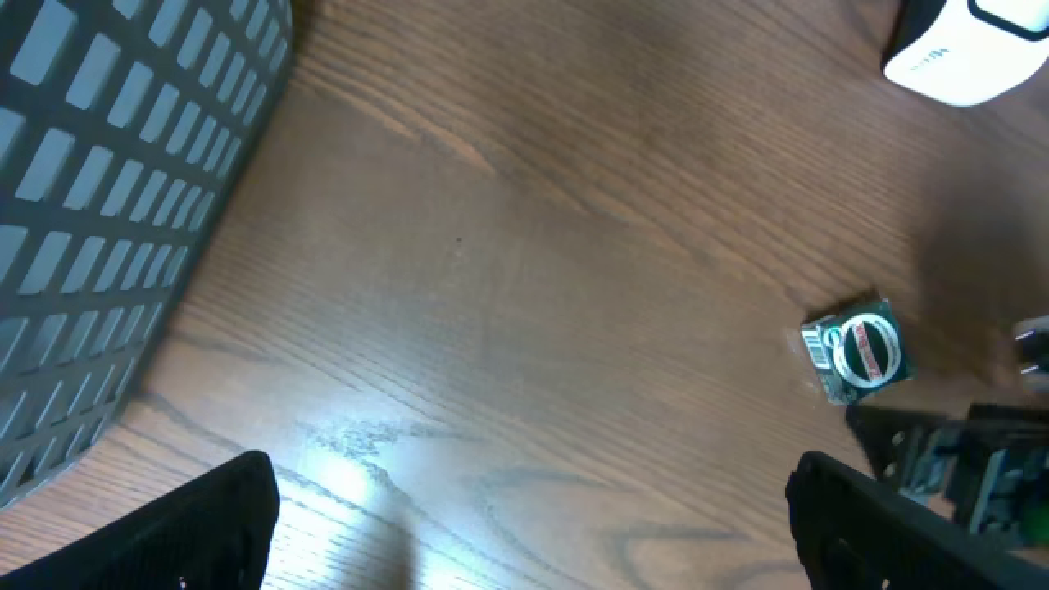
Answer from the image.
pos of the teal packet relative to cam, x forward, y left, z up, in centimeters (39.9, -24.7, -3.4)
